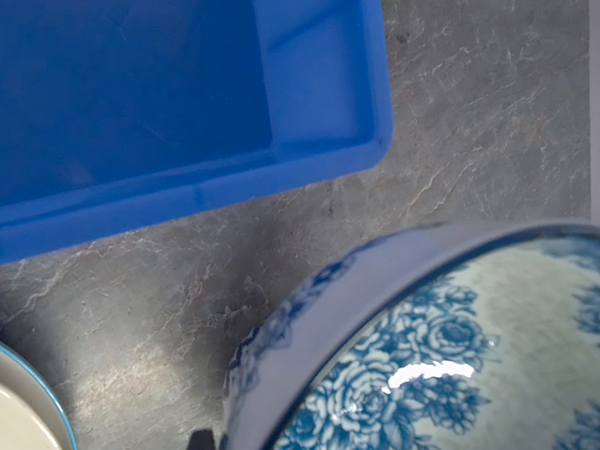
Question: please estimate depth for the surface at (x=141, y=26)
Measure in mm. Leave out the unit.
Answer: 221

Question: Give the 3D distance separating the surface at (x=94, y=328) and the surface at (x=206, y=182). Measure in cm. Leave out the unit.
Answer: 13.6

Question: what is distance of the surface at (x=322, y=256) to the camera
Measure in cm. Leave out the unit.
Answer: 31.8

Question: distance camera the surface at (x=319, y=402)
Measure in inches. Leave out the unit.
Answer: 5.1

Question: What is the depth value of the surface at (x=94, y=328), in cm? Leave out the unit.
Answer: 22.6

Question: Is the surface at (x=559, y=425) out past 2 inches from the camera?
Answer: yes

